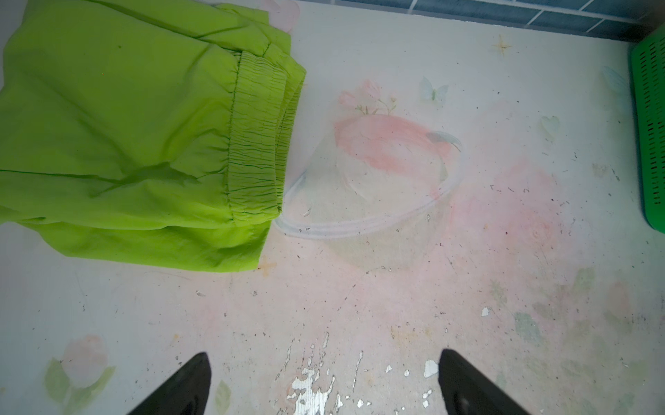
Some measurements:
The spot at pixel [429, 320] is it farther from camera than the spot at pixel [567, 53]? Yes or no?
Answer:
no
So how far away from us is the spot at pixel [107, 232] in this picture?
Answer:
9.2 in
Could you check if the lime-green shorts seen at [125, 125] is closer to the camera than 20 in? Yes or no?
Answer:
yes
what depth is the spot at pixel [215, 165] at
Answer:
9.3 in
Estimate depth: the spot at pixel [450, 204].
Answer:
12.7 in
